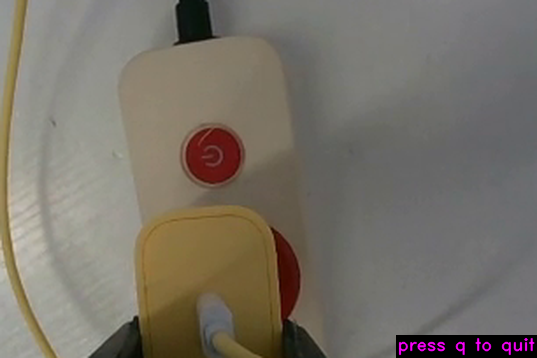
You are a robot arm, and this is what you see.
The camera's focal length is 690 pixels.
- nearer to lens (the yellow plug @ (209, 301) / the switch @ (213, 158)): the yellow plug
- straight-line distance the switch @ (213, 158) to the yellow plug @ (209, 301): 7 cm
